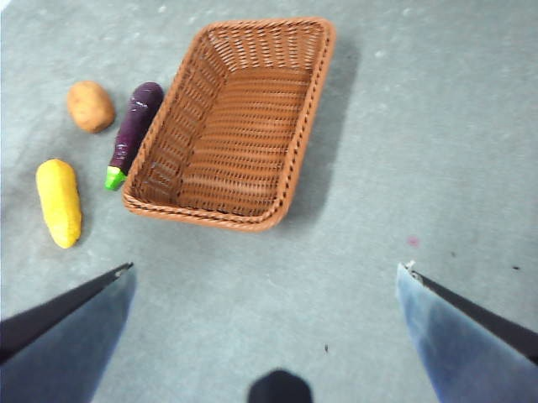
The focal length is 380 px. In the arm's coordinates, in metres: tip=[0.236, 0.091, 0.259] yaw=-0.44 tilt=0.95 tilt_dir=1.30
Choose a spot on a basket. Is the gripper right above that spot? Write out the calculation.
Basket: at (235, 122)
Spot straight below the gripper: (336, 374)
Error right in the image ≈ -0.106 m
Error up in the image ≈ 0.306 m
Image right, in the arm's axes = (cos(yaw), sin(yaw)) = (cos(-0.44), sin(-0.44)) = (0.905, -0.426)
Image up, in the arm's axes = (-sin(yaw), cos(yaw)) = (0.426, 0.905)
Move = error right · image right + error up · image up = -0.106 · (0.905, -0.426) + 0.306 · (0.426, 0.905) = (0.034, 0.322) m
Goal = tip + move = (0.236, 0.091) + (0.034, 0.322) = (0.270, 0.413) m
Distance to move = √(0.034² + 0.322²) = 0.324 m
Lined up (within 0.02 m)? 0.324 ≥ 0.02, so no
